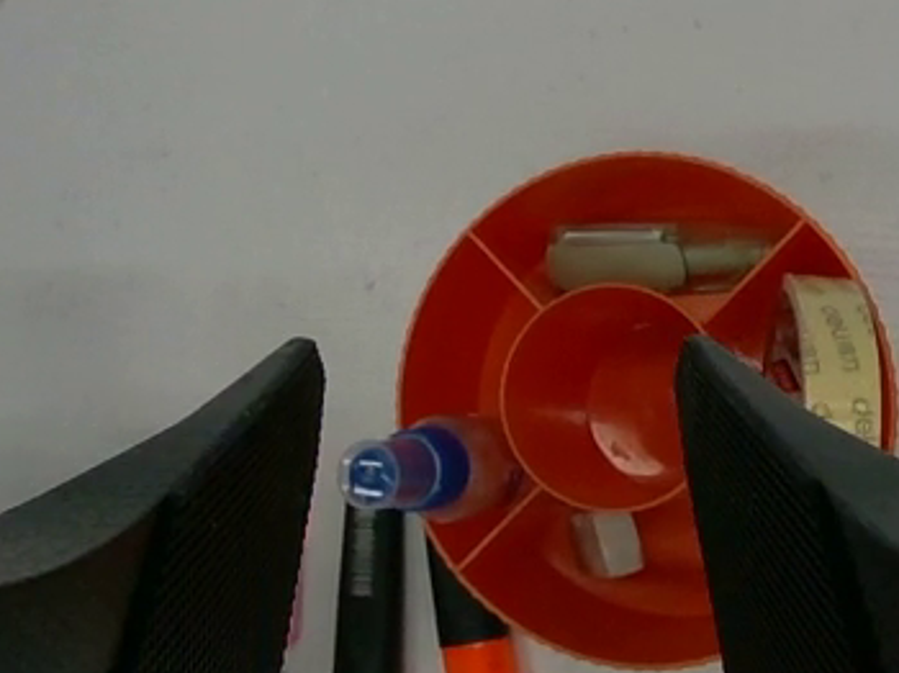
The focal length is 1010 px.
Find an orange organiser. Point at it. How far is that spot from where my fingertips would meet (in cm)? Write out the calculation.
Where the fingertips would meet: pixel (498, 335), depth ≈ 14.9 cm
Orange organiser: pixel (571, 371), depth ≈ 29.9 cm
Forward = object depth - fingertip depth = 29.9 - 14.9 = 15.0 cm
Right of the fingertips ≈ 2.0 cm
Down from the fingertips ≈ 2.8 cm
Total distance = sqrt(forward^2 + right^2 + down^2) = sqrt(15.0^2 + 2.0^2 + 2.8^2) = 15.4 cm
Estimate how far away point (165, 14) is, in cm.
50.1
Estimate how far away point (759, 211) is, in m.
0.302
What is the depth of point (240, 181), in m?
0.467
